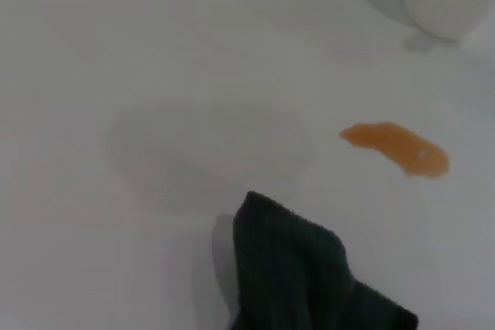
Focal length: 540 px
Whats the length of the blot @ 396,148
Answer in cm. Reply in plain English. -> My estimate is 5.2 centimetres.
